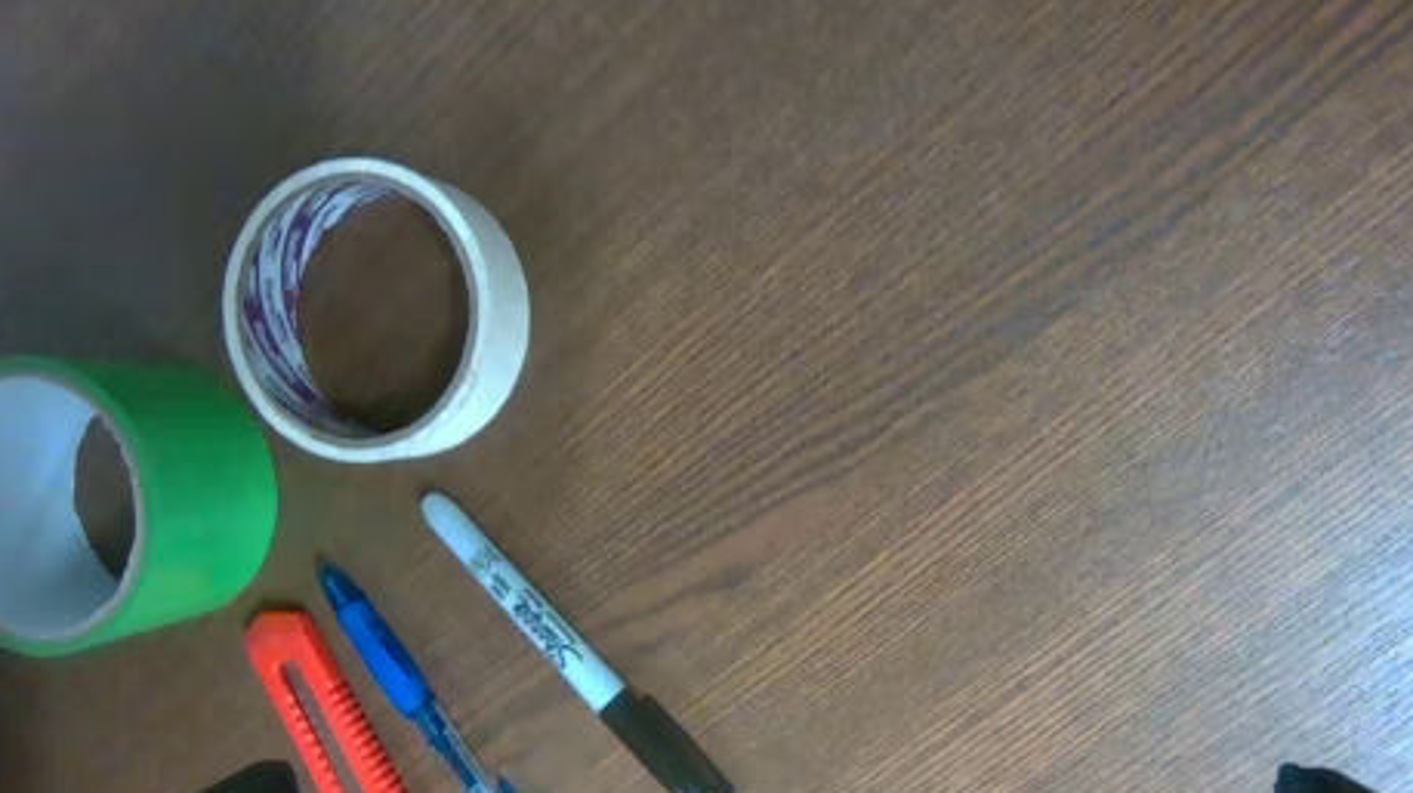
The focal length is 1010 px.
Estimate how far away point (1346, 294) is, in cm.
26.5
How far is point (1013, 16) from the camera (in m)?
0.278
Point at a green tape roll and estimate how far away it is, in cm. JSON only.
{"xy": [26, 587], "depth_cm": 31.6}
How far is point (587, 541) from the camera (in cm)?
31.2
